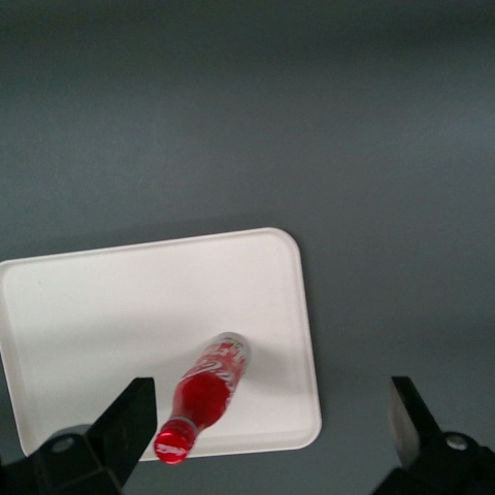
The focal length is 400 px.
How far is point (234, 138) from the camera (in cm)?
44.0
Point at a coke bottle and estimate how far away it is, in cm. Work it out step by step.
Position in the image: (200, 397)
Endpoints: (176, 386), (225, 411)
Size in the image = sqrt((225 - 176)**2 + (411 - 386)**2) = 55 px
Physical size ~ 4.7 cm
Distance from the camera = focal length * physical size / size in the image = 400 * 4.7 / 55 = 34.2 cm
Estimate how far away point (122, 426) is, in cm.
11.5
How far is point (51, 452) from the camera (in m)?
0.10
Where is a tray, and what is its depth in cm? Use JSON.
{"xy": [83, 309], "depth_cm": 46.9}
